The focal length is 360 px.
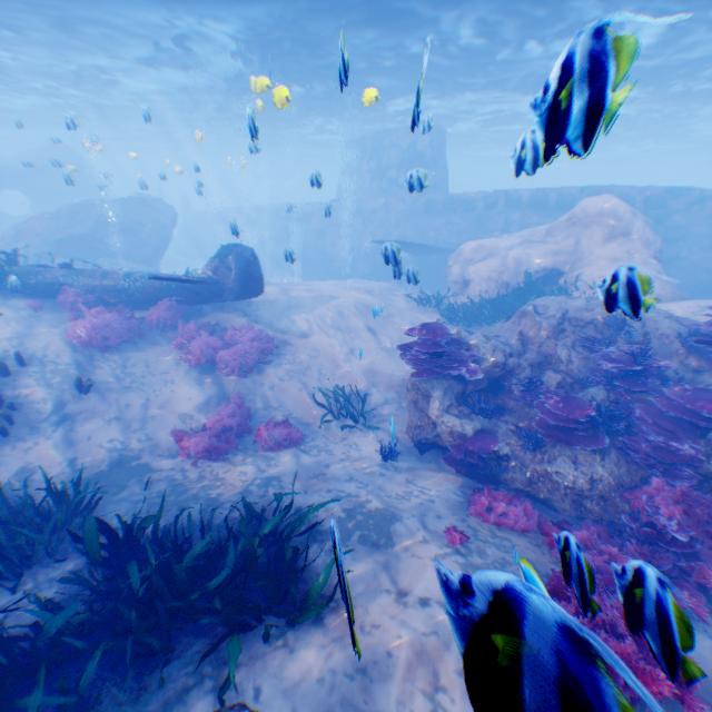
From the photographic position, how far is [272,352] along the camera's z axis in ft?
36.3

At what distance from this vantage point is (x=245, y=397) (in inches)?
400

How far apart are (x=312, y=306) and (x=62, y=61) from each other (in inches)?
849

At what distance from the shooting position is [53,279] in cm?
1120

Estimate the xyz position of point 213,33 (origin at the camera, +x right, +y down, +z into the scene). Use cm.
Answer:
(-653, -1470, 1625)

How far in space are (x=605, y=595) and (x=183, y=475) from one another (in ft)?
23.6

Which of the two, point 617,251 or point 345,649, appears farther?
point 617,251

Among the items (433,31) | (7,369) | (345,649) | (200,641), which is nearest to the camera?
(345,649)

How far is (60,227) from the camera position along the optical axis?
19781 millimetres

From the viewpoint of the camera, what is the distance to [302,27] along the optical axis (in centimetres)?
1552

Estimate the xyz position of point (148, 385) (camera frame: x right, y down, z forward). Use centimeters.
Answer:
(-561, 80, 963)

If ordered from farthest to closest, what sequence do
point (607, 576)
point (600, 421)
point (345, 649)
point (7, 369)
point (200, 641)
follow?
point (7, 369) → point (600, 421) → point (607, 576) → point (200, 641) → point (345, 649)

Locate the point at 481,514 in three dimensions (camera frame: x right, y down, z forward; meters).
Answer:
(2.18, 2.77, 6.21)

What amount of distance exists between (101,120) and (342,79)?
137 feet

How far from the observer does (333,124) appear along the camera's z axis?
3269 centimetres

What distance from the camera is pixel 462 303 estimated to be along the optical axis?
565 inches

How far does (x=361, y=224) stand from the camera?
86.6 ft

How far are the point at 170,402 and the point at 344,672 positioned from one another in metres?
7.87

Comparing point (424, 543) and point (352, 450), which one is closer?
point (424, 543)

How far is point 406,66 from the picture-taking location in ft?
63.9

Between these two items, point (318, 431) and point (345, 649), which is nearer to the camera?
point (345, 649)

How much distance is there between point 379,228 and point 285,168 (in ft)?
173

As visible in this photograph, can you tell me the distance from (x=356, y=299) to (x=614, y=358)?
8.77 meters
